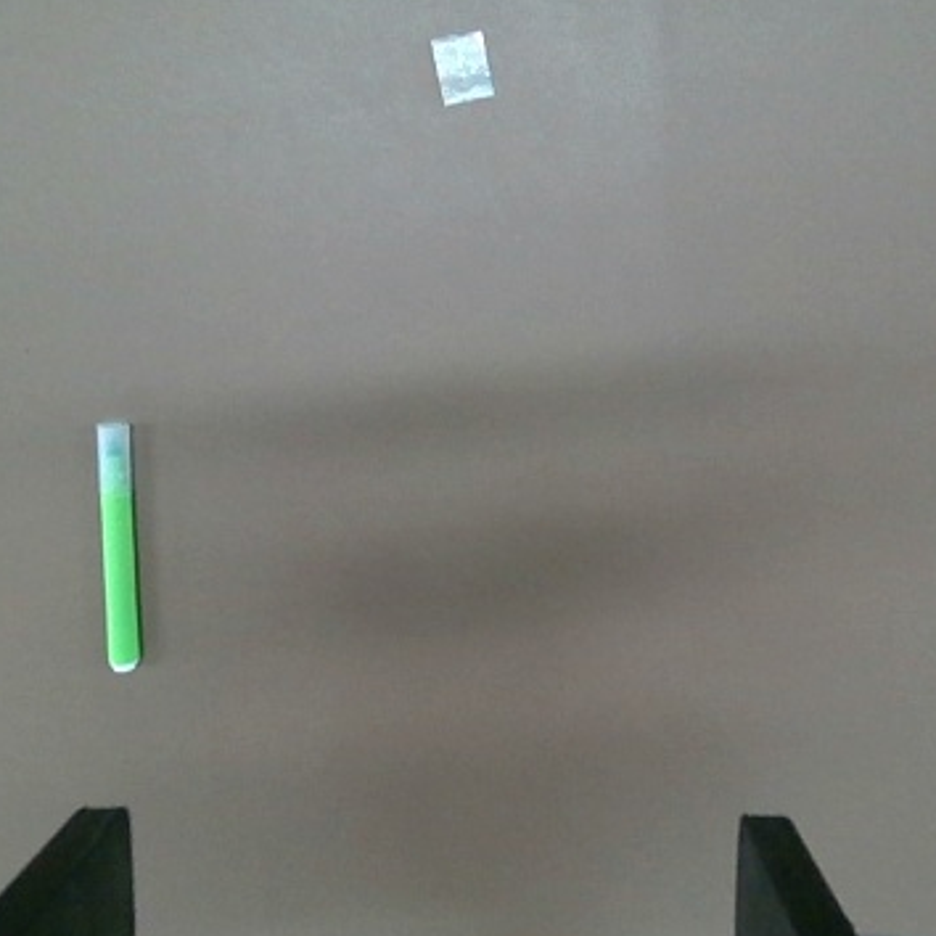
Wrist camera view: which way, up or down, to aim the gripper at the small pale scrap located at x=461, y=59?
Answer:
up
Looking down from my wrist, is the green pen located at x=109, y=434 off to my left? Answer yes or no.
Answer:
Yes.
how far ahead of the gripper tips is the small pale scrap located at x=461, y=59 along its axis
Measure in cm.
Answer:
32.1
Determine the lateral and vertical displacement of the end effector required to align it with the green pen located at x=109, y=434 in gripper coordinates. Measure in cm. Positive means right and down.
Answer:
[-18.5, -3.8]
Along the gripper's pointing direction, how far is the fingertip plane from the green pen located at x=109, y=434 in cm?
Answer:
34.7
